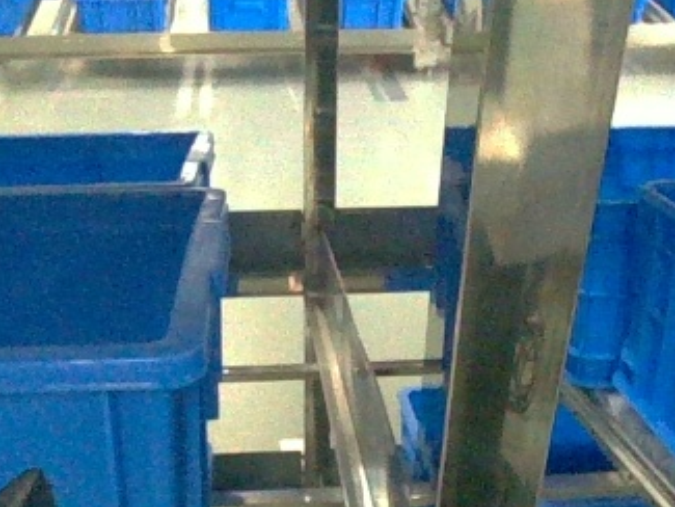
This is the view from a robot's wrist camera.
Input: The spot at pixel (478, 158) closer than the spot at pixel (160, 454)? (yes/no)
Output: yes
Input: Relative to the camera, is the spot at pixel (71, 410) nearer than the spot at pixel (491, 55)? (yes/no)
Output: no
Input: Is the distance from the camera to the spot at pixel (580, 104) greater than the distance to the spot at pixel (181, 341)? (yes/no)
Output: no
